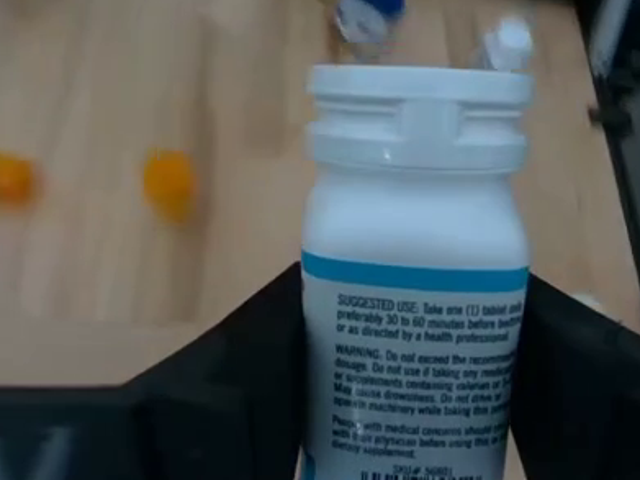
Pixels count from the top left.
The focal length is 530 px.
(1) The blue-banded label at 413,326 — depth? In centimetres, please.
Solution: 7.7
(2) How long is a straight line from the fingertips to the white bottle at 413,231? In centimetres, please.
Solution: 3.7
